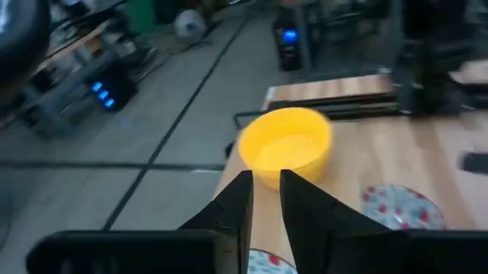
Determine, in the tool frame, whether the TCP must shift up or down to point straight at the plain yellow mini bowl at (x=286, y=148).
down
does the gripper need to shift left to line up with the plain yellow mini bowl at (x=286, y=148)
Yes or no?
no
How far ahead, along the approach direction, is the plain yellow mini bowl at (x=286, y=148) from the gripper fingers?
about 216 millimetres
